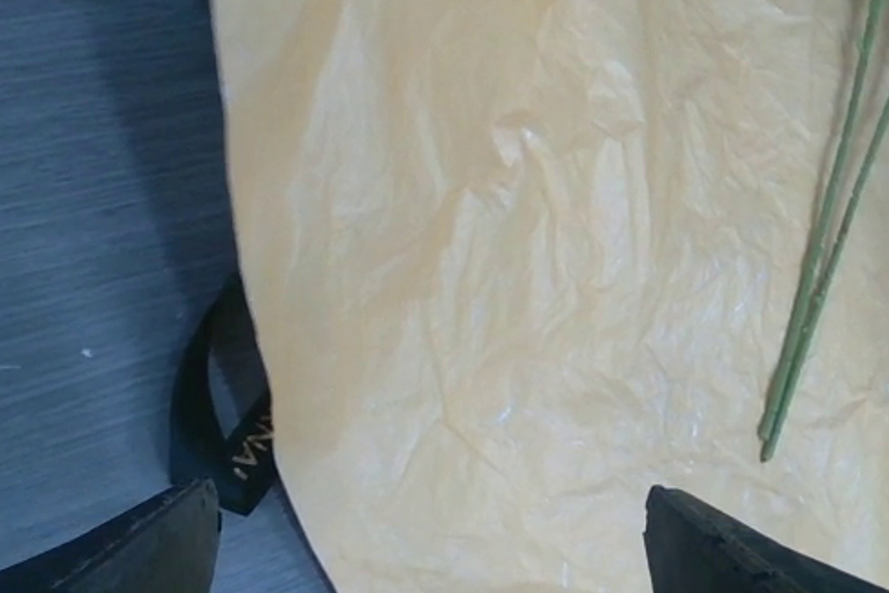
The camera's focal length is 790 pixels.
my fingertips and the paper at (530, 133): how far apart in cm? 23.6 centimeters
